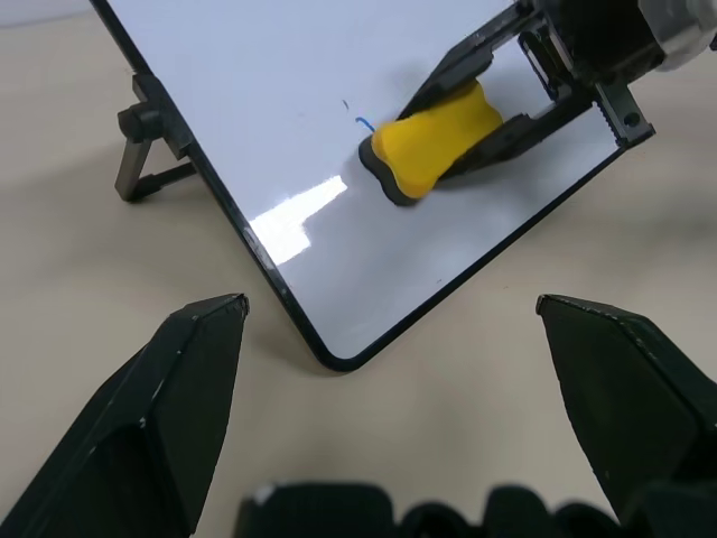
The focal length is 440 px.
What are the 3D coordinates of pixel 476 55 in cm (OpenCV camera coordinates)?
(5.5, -10.1, 20.6)

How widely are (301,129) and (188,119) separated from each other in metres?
0.05

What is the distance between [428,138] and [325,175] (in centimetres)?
5.2

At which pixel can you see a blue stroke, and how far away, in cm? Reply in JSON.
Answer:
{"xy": [361, 120], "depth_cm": 21.3}

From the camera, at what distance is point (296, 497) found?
51 mm

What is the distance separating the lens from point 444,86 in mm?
206

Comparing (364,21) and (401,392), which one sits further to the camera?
(364,21)

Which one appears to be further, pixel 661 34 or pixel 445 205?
pixel 445 205

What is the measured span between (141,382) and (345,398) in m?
0.12

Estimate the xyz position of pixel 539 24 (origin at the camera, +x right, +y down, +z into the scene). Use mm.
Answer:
(81, -111, 196)

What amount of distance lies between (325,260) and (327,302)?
0.059 feet

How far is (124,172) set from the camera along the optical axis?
0.727 feet

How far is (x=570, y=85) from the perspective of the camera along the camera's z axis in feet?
0.64

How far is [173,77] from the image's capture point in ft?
0.58

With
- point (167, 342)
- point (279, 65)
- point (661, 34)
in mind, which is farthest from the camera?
point (279, 65)

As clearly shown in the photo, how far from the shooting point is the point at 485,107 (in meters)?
0.22

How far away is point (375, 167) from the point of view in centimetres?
20.5

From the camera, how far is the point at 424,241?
213 millimetres
